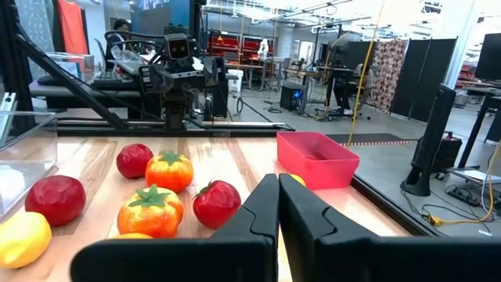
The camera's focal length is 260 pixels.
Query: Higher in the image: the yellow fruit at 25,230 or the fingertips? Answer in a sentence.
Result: In the image, the fingertips appear higher than the yellow fruit at 25,230.
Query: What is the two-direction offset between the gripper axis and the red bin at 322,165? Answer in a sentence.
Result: The gripper should go 4.7 in to the right and 6.1 in down.
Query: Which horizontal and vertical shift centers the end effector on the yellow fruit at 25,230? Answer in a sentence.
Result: The move is 10.4 in to the left and 5.2 in down.
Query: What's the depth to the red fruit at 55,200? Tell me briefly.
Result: 13.0 in, roughly.
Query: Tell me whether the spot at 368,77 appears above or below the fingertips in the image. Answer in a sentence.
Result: The spot at 368,77 appears above the fingertips in the image.
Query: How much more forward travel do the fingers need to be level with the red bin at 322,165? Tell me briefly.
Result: Around 13.8 in forward.
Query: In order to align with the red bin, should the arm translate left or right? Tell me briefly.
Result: The red bin? right.
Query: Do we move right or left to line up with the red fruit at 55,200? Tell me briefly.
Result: From what I can see, left.
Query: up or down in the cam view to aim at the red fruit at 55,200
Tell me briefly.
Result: Down, in the image.
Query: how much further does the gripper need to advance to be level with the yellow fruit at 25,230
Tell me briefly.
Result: About 5.2 in along the axis.
